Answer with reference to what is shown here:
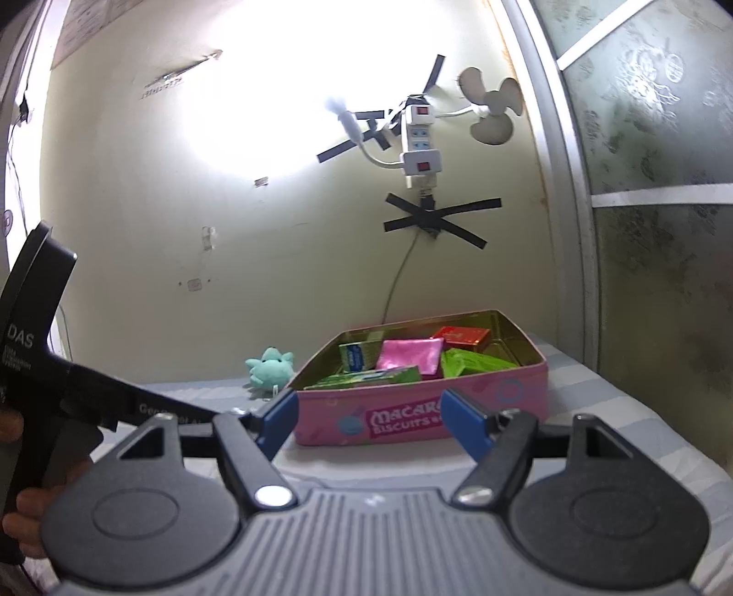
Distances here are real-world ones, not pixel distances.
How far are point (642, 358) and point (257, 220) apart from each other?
74.1 cm

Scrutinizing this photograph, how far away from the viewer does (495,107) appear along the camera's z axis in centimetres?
41.8

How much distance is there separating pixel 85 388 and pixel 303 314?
54.9cm

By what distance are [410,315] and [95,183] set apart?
33.28 inches

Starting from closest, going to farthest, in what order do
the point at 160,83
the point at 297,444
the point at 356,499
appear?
the point at 356,499
the point at 297,444
the point at 160,83

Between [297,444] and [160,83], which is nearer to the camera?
[297,444]

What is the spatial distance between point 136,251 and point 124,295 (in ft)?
0.373

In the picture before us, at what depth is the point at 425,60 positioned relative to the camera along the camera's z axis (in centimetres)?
53.8

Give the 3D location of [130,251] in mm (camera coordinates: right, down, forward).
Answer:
(-568, -155, 637)

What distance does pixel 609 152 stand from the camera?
0.409m

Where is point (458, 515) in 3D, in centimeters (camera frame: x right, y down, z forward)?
(1.5, 3.5, 5.2)

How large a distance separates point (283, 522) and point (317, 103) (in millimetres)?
694

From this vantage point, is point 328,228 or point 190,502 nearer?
point 190,502

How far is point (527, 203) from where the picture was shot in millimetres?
598

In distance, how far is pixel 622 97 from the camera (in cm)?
32.3

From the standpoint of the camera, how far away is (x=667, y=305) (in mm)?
358

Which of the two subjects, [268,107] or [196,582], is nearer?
[196,582]

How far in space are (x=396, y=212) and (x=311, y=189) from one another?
0.548ft

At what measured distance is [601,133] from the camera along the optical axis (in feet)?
1.352

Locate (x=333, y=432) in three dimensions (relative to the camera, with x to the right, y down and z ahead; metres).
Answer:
(-0.046, 0.128, 0.368)

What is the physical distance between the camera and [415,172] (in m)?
0.536

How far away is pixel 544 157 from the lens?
553mm

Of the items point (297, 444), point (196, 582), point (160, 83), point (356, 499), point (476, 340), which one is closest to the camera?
point (196, 582)
